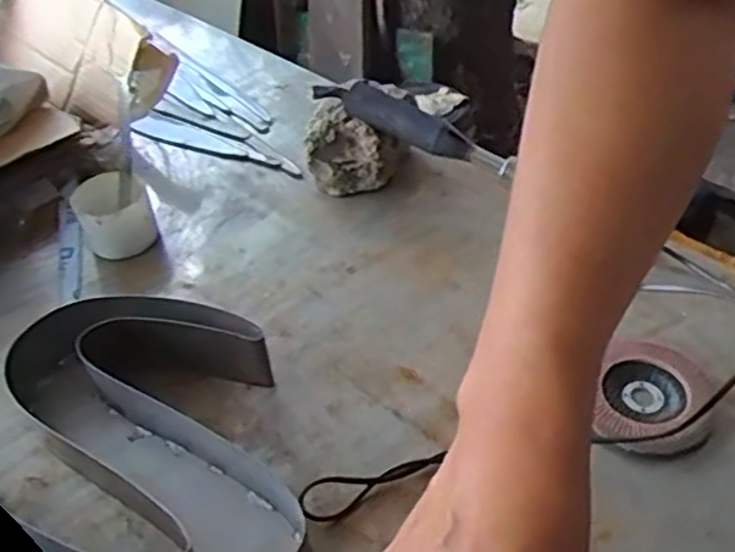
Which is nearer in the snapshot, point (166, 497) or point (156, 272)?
point (166, 497)

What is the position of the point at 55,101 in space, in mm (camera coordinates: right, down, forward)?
(-357, -199, 885)

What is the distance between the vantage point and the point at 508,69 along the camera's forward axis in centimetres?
192.4

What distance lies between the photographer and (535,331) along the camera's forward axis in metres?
0.323

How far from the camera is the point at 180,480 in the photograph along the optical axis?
520mm

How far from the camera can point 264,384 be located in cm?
57.4

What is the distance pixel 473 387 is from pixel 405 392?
0.230 meters

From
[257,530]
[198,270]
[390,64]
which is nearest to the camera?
[257,530]

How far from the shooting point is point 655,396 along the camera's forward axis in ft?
1.783

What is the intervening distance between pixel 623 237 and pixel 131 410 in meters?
0.376

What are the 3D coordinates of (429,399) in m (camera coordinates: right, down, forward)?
(0.045, 0.090, 0.561)

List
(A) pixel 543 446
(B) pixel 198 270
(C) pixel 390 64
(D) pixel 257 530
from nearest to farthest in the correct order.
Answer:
(A) pixel 543 446
(D) pixel 257 530
(B) pixel 198 270
(C) pixel 390 64

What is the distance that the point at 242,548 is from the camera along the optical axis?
0.487 m

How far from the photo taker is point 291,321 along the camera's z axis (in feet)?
2.062

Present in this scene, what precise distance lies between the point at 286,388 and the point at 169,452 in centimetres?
9.4

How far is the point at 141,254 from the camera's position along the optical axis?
70.5 cm

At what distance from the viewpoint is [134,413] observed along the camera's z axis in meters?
0.559

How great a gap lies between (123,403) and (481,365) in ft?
1.050

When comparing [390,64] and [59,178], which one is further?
[390,64]

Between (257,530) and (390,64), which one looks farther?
(390,64)

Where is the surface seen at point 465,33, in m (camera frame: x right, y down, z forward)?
(0.221, -0.545, 1.741)

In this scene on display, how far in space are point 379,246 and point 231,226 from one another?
0.142 m

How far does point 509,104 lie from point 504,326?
1644 mm
